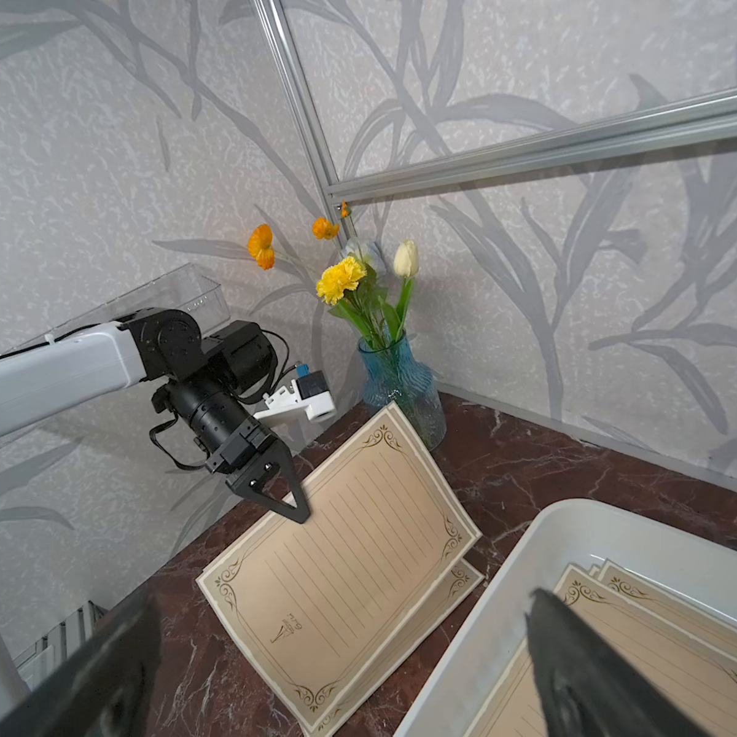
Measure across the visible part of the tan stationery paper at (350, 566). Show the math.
Real span: about 27.0 cm
Opposite edges: (248, 658), (445, 481)
Span in pixels = sqrt((445 - 248)^2 + (658 - 481)^2) = 265 px
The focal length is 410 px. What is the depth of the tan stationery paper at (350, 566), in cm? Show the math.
Depth = focal length * real span / span in pixels = 410 * 27.0 / 265 = 41.8 cm
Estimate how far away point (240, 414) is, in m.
0.438
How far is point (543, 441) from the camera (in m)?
0.635
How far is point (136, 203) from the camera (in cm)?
64.0
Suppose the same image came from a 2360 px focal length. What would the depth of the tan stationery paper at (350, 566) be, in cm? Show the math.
Depth = focal length * real span / span in pixels = 2360 * 27.0 / 265 = 240.5 cm
